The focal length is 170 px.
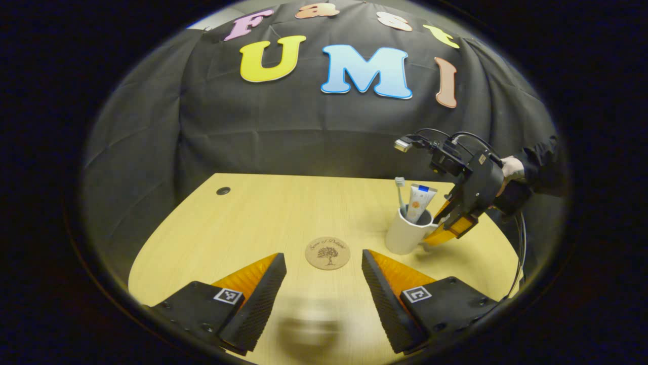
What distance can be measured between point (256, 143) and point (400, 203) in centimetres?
66.9

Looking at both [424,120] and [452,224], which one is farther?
[424,120]

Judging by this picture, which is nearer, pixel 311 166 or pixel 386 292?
pixel 386 292

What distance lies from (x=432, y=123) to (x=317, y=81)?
0.60 metres

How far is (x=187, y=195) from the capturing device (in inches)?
32.35

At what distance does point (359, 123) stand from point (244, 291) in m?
0.73

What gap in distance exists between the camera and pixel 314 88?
593 millimetres

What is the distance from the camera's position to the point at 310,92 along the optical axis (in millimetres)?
601

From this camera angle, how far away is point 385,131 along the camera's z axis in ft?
2.17

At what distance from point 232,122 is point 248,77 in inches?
10.65

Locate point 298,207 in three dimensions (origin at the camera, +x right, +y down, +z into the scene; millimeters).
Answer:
(-75, 70, 479)

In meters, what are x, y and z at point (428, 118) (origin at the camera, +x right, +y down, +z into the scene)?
(0.527, -0.390, 0.617)

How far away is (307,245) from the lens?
349 mm

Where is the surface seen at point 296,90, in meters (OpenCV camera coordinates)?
(-0.120, -0.487, 0.595)

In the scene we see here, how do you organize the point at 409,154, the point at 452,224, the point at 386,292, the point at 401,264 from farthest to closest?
1. the point at 409,154
2. the point at 452,224
3. the point at 401,264
4. the point at 386,292

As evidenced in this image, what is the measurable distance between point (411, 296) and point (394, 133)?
75.5 cm

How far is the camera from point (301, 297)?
0.23m

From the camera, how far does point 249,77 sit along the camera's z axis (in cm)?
54.6

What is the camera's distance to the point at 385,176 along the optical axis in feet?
2.48

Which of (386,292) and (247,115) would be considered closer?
(386,292)

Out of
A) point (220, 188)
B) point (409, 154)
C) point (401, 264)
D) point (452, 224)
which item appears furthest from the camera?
point (409, 154)

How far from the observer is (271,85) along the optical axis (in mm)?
578

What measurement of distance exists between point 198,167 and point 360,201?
2.969ft
